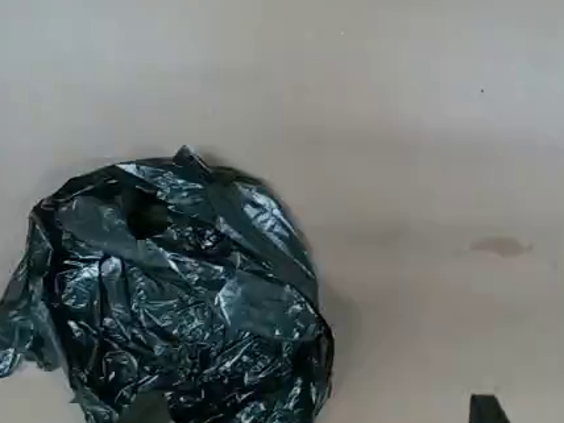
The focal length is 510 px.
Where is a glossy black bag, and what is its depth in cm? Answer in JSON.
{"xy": [216, 295], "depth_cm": 45.8}
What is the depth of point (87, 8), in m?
0.480
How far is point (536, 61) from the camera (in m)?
0.589
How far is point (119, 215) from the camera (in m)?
0.466
